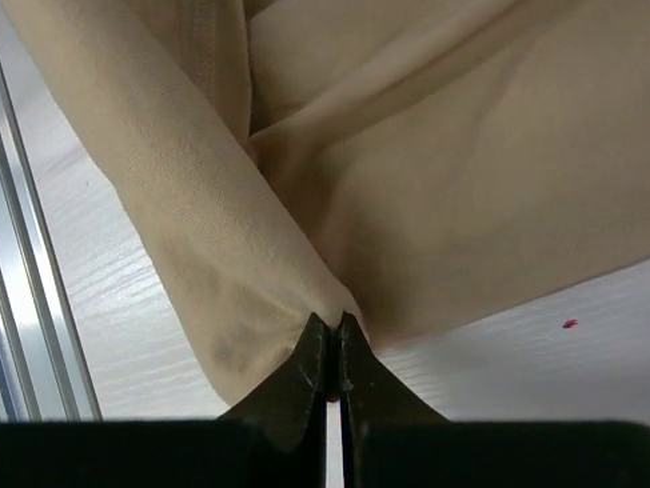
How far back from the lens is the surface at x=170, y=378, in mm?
Roughly 219 mm from the viewpoint.
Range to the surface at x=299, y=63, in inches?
About 6.8 in.
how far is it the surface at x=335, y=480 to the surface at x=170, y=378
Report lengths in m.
That's roughly 0.083 m.
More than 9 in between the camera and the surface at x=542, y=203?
Nope
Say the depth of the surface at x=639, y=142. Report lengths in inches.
Maybe 5.1 in.
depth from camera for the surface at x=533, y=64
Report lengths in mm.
Depth: 139 mm.
